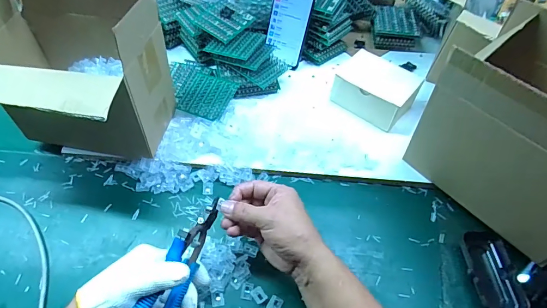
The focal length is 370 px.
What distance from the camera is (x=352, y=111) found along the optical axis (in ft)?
2.131

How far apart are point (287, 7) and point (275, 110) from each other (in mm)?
195

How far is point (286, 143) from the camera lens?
0.598 meters

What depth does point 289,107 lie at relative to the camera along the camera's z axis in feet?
2.170

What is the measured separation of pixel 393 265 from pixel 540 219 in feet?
0.587

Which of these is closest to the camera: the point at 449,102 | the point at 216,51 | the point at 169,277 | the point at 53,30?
the point at 169,277

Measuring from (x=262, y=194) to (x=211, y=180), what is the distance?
131 mm

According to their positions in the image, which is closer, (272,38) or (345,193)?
(345,193)

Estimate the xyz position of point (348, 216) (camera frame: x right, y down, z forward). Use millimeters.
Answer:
(113, 94, 565)

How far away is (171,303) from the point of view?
434mm

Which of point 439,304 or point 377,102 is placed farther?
point 377,102

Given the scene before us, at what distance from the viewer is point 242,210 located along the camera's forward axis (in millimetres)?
443

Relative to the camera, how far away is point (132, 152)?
0.577 meters

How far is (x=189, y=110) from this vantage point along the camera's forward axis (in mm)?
618

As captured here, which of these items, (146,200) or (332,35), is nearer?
(146,200)

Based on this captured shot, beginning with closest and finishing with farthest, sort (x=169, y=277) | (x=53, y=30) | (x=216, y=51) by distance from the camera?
(x=169, y=277), (x=53, y=30), (x=216, y=51)

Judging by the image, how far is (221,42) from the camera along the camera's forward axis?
647 millimetres

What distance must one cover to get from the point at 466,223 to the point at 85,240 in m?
0.557

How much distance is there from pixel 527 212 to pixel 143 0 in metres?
0.544

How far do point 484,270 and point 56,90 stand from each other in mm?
605

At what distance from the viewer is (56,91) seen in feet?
1.417

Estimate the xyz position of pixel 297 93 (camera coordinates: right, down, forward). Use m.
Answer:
(0.044, -0.112, 0.688)

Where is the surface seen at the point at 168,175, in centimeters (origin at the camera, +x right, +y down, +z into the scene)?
(-16.7, 3.4, 56.8)
